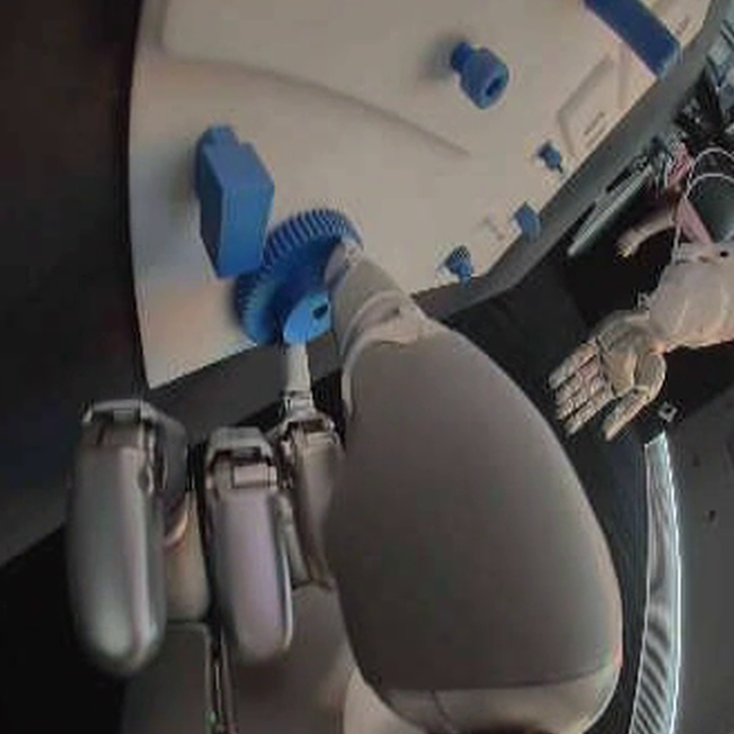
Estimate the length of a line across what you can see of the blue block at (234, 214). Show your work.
True size ≈ 3.0 cm
Edge pixels: (234, 134), (234, 275)
Size in the image = 275 - 134 = 141 px
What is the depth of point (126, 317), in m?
0.09
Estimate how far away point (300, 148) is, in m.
0.08
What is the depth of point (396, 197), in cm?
13.7
